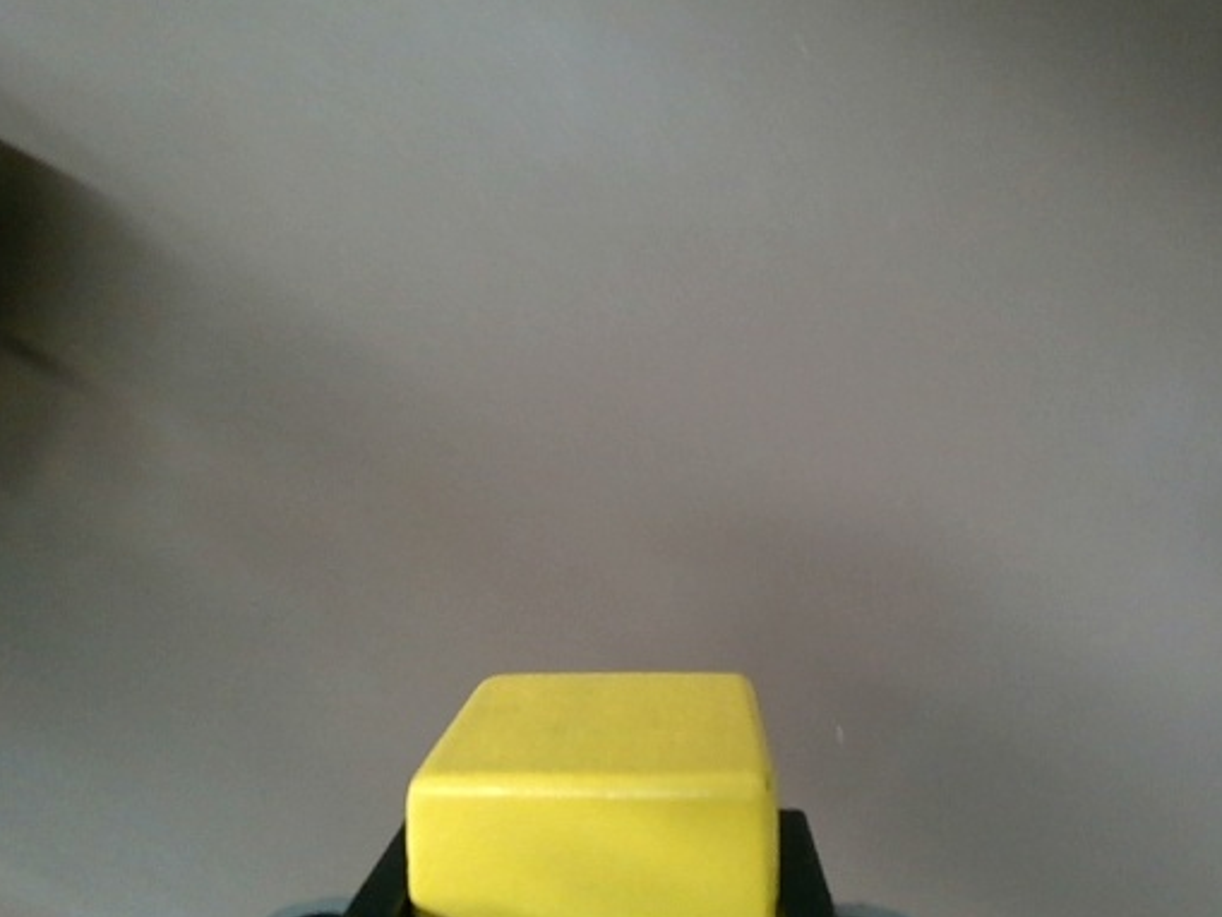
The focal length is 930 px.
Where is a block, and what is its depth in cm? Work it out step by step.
Position in the image: (591, 812)
Edge pixels: (411, 884), (776, 884)
Apparent size = 776 - 411 = 365 px
Actual size ≈ 4.8 cm
Distance from the camera = focal length · actual size / apparent size = 930 · 4.8 / 365 = 12.2 cm
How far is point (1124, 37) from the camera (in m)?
0.400
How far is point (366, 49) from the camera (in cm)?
43.0
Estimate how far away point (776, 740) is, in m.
0.488
